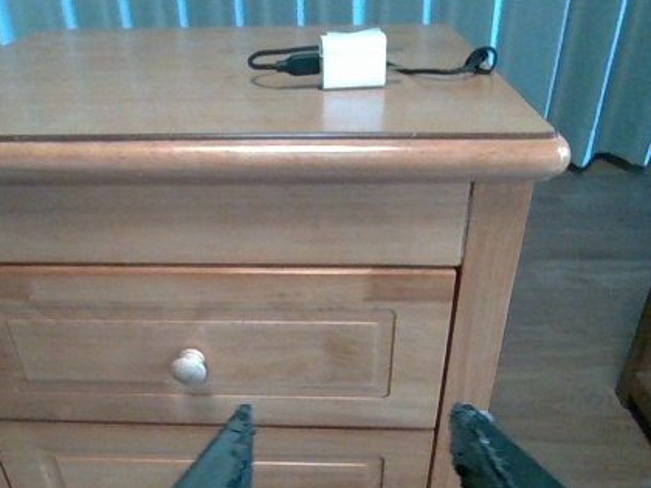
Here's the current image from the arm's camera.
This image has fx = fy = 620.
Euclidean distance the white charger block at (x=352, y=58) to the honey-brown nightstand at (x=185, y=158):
15.8 cm
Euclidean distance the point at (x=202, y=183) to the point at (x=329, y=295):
11.3 cm
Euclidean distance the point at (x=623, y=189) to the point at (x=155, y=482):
132.5 cm
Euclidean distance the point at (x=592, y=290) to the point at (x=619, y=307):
5.9 cm
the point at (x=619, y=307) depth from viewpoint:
106.2 cm
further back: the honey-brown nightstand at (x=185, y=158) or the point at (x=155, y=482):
the point at (x=155, y=482)
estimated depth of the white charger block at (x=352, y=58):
45.2 cm
